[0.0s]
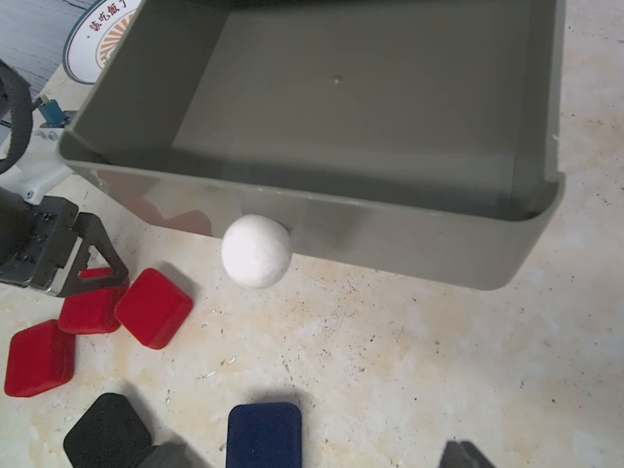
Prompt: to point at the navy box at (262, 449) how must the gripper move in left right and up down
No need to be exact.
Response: Adjust 4 centimetres left and 16 centimetres down.

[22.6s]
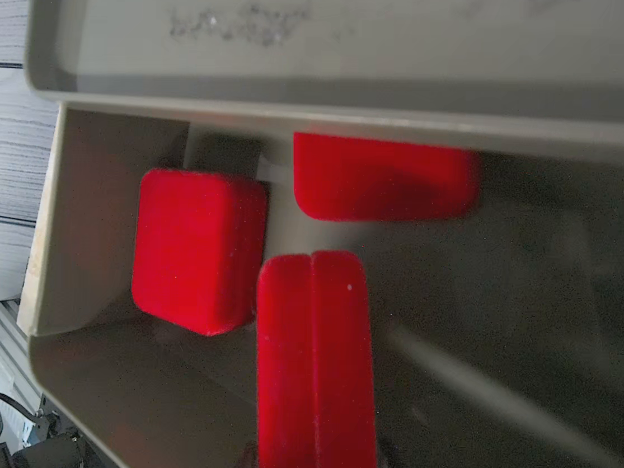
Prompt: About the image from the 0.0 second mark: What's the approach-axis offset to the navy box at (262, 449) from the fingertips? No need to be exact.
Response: 11 centimetres forward.

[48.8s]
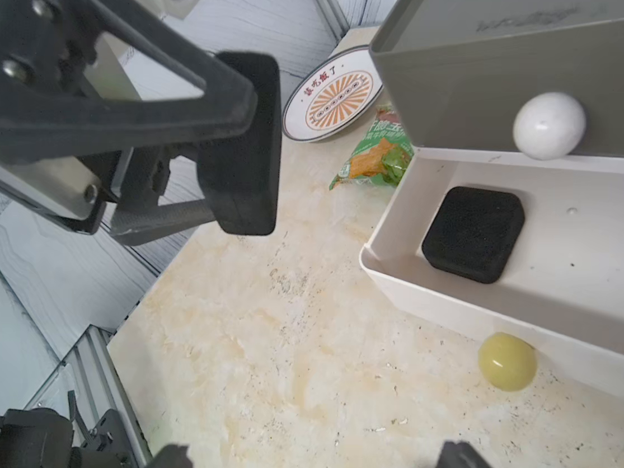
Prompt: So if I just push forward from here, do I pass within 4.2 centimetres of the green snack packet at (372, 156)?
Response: no

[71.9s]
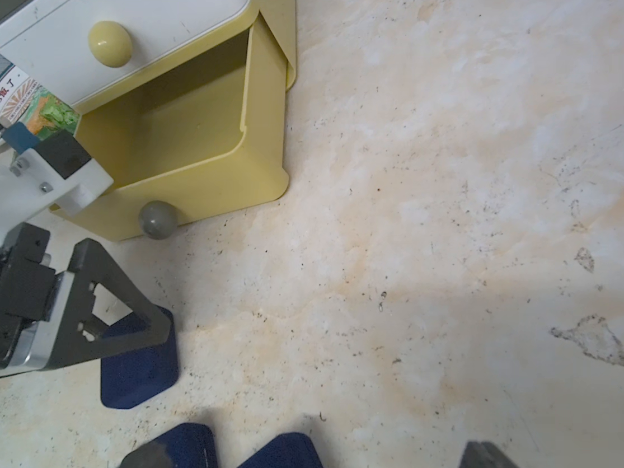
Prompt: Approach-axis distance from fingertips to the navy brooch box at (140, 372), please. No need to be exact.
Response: The navy brooch box at (140, 372): 12 centimetres.

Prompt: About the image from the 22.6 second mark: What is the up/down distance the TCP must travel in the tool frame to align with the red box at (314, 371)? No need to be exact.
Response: Looks like 3 centimetres up.

